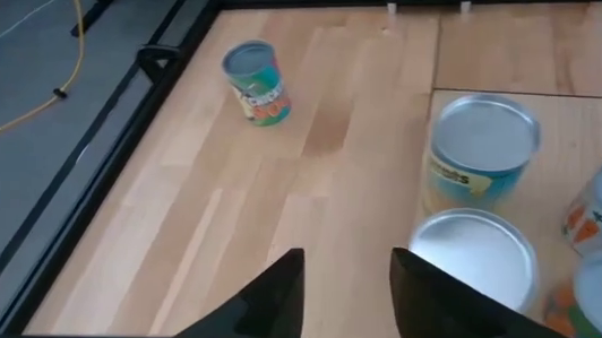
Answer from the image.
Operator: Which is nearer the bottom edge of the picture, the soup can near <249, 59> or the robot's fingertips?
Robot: the robot's fingertips
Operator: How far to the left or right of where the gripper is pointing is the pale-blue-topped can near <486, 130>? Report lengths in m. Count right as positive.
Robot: 0.109
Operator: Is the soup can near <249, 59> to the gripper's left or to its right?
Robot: left
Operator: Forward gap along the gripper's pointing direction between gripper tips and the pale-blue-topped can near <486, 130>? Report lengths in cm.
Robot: 15.5
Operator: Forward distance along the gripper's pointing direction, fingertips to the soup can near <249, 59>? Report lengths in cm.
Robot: 37.6
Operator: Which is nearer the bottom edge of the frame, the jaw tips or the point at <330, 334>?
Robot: the point at <330, 334>
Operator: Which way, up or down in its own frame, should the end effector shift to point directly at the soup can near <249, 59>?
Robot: up
